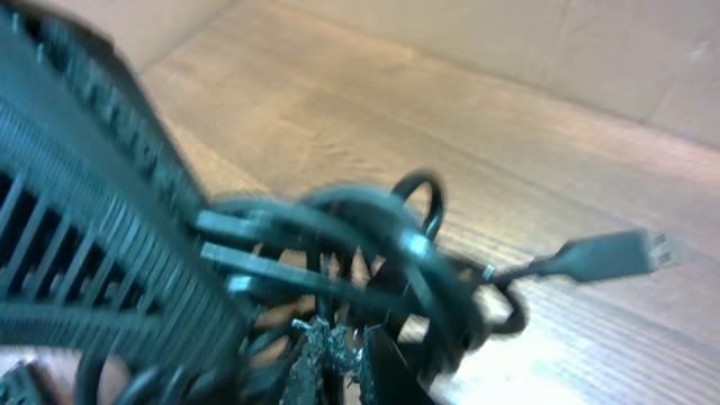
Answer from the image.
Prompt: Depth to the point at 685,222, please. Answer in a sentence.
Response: The depth is 422 mm.

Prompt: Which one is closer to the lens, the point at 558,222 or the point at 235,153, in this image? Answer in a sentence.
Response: The point at 558,222 is the nearer one.

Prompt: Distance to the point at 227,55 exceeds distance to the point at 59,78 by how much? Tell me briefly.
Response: 698 mm farther.

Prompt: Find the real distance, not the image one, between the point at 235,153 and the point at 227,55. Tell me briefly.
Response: About 284 mm, straight-line.

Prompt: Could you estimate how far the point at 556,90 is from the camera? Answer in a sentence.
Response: The camera is 552 mm from the point at 556,90.

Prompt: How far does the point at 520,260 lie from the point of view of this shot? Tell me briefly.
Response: Around 432 mm.

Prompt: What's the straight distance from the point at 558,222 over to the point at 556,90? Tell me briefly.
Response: About 227 mm.

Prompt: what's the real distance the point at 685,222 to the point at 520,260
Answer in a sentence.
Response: It comes to 195 mm.

